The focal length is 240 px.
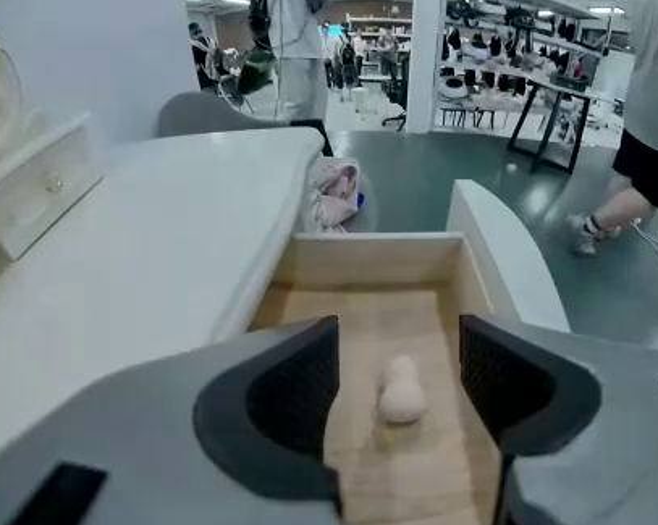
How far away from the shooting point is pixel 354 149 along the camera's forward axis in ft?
7.07

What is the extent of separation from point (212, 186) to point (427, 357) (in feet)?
0.92

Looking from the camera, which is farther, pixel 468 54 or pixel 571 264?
pixel 468 54

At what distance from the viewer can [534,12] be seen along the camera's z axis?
1081 mm

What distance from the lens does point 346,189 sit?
625mm

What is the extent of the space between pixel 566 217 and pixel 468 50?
75.10 inches

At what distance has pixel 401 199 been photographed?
1527 millimetres

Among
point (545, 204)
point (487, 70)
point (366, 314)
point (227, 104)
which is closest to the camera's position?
point (366, 314)

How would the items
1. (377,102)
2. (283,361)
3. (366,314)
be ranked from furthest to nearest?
(377,102)
(366,314)
(283,361)

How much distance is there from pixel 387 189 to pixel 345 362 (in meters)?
1.56

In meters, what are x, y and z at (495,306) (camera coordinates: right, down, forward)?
(0.125, 0.041, 0.163)

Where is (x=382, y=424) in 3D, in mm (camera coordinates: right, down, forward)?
(38, 144, 202)

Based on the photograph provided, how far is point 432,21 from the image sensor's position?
127.8 cm

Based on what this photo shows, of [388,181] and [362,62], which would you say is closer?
[388,181]

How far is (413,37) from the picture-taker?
1.44m

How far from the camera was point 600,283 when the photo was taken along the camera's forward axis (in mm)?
797

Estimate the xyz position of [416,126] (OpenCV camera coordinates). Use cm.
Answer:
(86.9, -141.1, 214.5)

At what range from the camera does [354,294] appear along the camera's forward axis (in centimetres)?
28.7

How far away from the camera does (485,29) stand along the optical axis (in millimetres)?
1296

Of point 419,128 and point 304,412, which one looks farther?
point 419,128

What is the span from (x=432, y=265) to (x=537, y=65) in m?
2.81

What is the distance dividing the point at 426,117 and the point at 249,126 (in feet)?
6.80

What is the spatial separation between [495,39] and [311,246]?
115.14 inches
